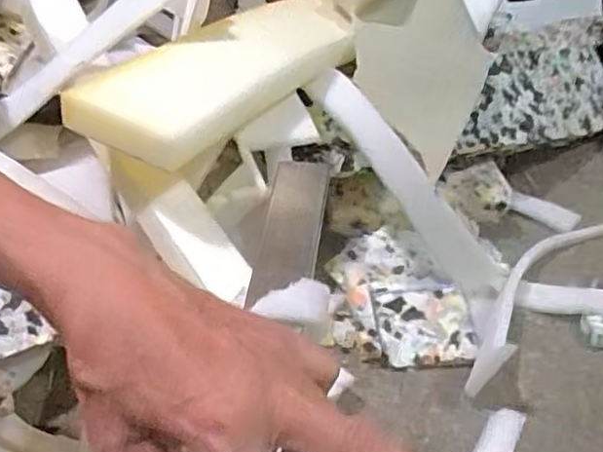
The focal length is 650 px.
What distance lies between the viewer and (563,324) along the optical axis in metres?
0.701

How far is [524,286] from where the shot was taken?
2.380 feet

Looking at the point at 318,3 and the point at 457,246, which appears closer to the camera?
the point at 457,246

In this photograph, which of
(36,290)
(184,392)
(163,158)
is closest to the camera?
(184,392)

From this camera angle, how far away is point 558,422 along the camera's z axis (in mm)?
602

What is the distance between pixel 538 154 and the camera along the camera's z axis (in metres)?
0.909

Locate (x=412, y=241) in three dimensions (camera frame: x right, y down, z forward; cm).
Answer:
(11.8, 1.8, 71.4)

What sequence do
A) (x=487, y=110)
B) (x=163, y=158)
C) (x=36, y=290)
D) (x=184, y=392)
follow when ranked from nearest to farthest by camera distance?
(x=184, y=392) < (x=36, y=290) < (x=163, y=158) < (x=487, y=110)

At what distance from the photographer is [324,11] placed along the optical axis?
749 mm

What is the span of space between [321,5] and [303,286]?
54.1 centimetres

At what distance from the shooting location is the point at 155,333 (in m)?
0.241

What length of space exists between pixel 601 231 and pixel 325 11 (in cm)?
43.0

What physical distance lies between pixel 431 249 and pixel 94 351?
0.522 meters

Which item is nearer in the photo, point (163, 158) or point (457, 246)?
point (163, 158)

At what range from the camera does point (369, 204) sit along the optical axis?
2.434 ft

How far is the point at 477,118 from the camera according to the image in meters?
0.756

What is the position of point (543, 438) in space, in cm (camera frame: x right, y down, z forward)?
(21.1, 18.8, 58.2)

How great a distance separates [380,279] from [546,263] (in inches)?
8.01

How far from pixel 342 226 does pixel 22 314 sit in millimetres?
369

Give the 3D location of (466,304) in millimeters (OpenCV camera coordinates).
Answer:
(165, 81, 672)

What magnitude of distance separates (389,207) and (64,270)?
52.5 cm

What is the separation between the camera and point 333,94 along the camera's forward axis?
0.635 meters
